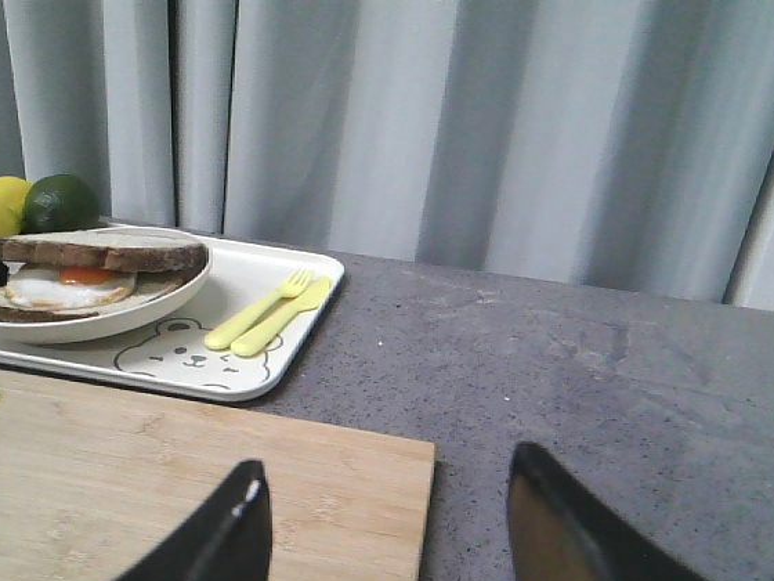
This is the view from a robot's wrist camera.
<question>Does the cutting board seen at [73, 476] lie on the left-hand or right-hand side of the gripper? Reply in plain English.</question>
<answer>To center on the cutting board, the arm must translate left.</answer>
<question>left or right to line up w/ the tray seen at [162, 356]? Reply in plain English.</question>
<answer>Measured against the claw, the tray seen at [162, 356] lies left.</answer>
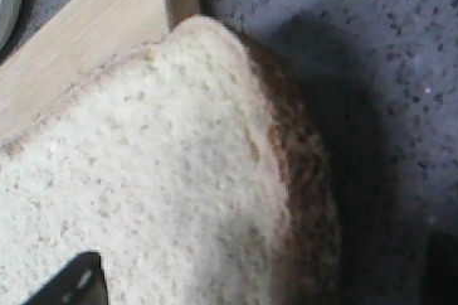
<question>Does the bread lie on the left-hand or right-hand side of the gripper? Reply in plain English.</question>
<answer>To center on the bread, the arm must translate left.</answer>
